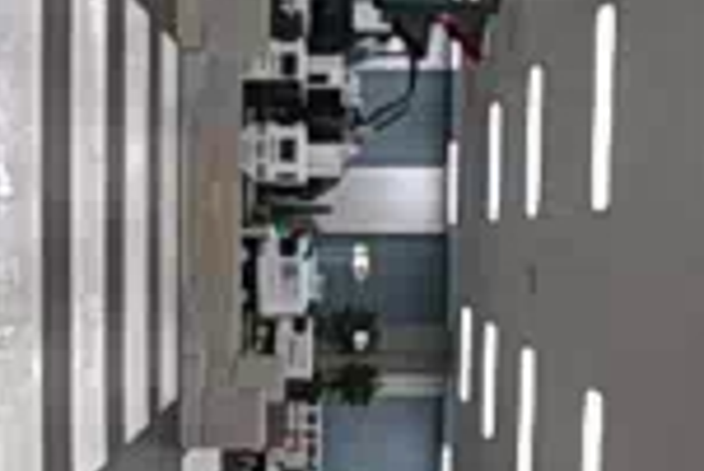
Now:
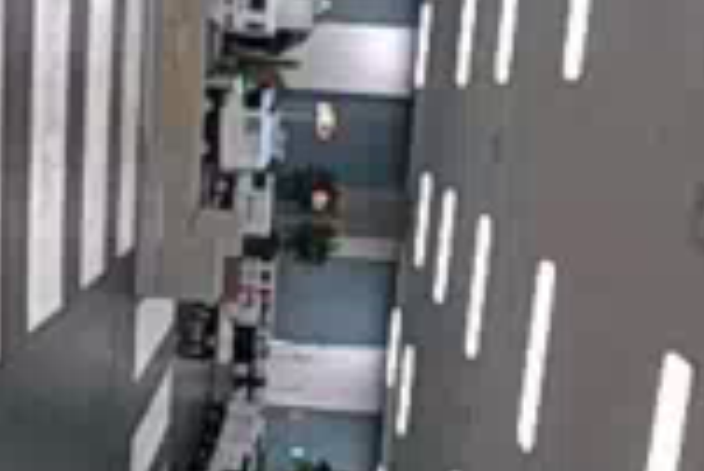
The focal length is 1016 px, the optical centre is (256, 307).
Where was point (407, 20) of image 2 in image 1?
[436, 160]
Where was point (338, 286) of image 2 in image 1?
[385, 425]
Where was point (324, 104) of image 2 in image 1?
[359, 246]
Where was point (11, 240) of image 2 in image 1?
[54, 400]
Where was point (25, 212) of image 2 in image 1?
[67, 371]
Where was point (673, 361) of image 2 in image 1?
out of view
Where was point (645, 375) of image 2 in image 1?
out of view
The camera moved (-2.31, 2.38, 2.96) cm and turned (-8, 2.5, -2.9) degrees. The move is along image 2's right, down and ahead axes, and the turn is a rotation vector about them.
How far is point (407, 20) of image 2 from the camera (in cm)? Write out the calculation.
Same point in image 1: (436, 160)
Lens distortion: small
With the camera's turn undone = (436, 160) rotated by (8, -2.5, 2.9) degrees = (406, 21)
Shift in x = 406 - 407 = -1 px, too small to triangulate
Depth ≈ 1177.1 cm
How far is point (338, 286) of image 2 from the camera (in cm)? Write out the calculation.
Same point in image 1: (385, 425)
Lens distortion: small
With the camera's turn undone = (385, 425) rotated by (8, -2.5, 2.9) degrees = (337, 288)
Shift in y = 288 - 286 = 2 px, too small to triangulate
Depth ≈ 1218.8 cm
